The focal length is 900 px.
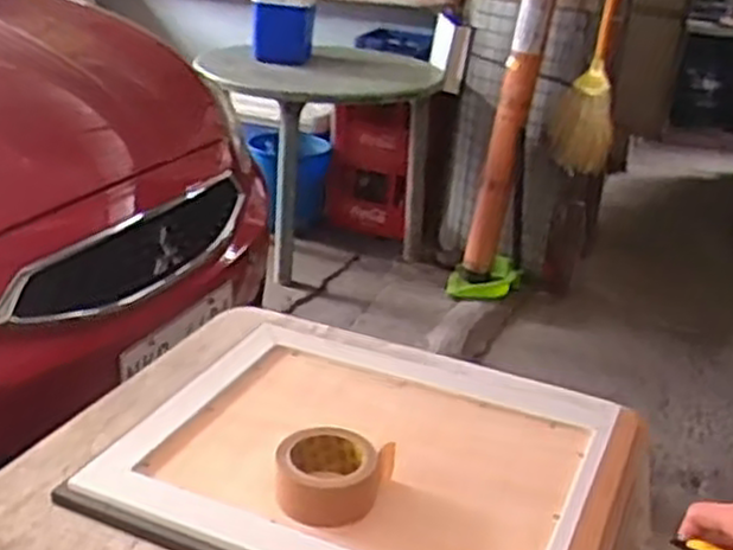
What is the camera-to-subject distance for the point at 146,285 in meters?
1.713

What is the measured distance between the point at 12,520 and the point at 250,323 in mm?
482

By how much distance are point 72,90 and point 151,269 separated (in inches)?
28.57

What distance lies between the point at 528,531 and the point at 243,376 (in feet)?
1.376

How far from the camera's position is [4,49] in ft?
6.801

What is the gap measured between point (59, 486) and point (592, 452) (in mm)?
585

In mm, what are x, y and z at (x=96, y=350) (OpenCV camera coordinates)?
(-489, 137, 1611)

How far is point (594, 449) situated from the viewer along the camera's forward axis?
3.393ft

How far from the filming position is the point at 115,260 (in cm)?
166.8

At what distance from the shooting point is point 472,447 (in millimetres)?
1025

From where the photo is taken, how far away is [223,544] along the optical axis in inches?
33.70

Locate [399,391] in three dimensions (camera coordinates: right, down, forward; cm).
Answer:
(4.0, 14.6, 112.9)

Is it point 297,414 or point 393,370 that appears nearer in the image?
point 297,414

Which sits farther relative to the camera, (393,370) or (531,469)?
(393,370)

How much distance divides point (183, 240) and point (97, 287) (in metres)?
0.239

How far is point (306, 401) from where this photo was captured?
42.85 inches

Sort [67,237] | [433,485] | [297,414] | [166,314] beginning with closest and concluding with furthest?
[433,485] < [297,414] < [67,237] < [166,314]

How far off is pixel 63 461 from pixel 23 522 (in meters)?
0.105

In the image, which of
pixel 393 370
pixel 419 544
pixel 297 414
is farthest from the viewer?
pixel 393 370

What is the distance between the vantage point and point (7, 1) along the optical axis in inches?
82.94

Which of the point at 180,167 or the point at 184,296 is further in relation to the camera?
the point at 180,167

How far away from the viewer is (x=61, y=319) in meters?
1.580

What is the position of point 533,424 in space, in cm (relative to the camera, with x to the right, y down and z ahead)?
(19.5, 17.6, 106.8)
